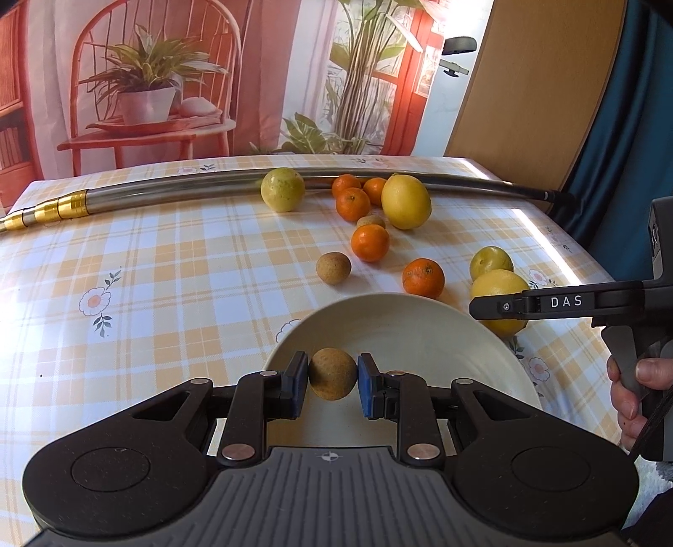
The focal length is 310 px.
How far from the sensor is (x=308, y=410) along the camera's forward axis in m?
0.179

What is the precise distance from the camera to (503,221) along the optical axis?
1.411ft

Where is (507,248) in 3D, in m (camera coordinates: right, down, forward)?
(0.238, -0.047, 0.373)

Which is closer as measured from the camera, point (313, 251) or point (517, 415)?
point (517, 415)

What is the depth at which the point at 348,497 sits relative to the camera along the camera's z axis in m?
0.047

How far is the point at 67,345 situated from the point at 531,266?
1.666ft

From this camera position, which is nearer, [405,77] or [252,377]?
[252,377]

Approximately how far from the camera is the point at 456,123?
2.147ft

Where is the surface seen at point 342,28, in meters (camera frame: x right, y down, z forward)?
(0.028, -0.584, 0.544)

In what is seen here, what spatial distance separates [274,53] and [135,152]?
404mm

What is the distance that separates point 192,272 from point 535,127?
75.5cm

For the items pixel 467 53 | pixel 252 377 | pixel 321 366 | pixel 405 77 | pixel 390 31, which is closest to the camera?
pixel 252 377

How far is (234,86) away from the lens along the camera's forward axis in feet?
1.934

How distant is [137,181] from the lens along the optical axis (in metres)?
0.291

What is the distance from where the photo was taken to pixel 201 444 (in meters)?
0.075

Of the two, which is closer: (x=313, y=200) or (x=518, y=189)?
(x=313, y=200)

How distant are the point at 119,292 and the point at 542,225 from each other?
0.616 m

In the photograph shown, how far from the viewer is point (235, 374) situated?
7.64 inches

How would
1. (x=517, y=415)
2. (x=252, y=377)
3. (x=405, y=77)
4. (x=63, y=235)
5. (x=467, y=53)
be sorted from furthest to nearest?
(x=467, y=53) → (x=405, y=77) → (x=63, y=235) → (x=252, y=377) → (x=517, y=415)

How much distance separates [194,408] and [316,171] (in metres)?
0.334

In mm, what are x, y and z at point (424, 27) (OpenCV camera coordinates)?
(239, -645, 568)

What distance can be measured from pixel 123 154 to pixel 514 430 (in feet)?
2.764

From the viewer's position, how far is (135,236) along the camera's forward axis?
0.268 meters
